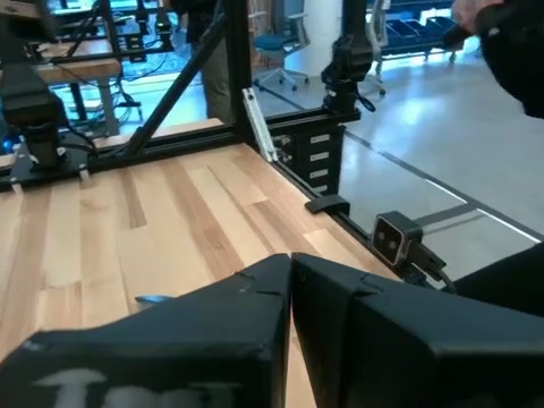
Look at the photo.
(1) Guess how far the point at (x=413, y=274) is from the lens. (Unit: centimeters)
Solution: I'd estimate 39.4 centimeters.
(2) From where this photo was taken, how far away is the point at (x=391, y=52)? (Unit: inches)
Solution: Around 165.5 inches.
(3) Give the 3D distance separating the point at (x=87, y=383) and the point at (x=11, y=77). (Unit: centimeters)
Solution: ~66.9 centimeters
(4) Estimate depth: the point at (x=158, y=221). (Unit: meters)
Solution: 0.504 meters or so.
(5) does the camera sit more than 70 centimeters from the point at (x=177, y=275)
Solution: No.
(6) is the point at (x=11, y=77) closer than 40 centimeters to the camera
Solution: No.
